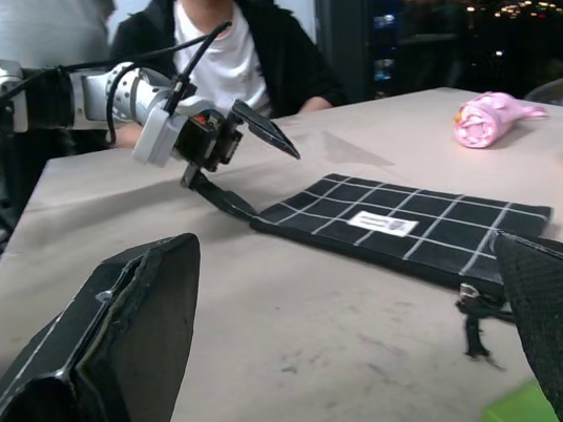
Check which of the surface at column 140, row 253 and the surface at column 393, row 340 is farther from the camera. the surface at column 393, row 340
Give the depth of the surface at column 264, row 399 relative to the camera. about 8.0 in
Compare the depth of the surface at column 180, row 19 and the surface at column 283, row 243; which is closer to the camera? the surface at column 283, row 243
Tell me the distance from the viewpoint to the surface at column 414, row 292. about 10.6 in
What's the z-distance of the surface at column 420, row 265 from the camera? about 11.0 in
